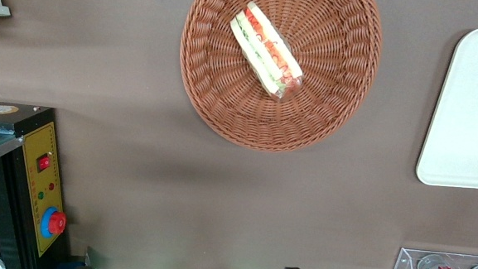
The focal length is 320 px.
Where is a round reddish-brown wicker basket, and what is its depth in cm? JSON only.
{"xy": [321, 89], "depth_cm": 53.2}
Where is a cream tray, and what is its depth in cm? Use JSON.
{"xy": [452, 132], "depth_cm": 55.7}
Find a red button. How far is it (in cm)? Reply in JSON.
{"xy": [44, 162], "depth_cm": 56.9}
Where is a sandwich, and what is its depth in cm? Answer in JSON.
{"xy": [267, 48], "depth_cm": 43.9}
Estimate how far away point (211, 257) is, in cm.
69.7
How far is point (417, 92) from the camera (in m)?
0.536
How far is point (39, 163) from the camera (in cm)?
55.4
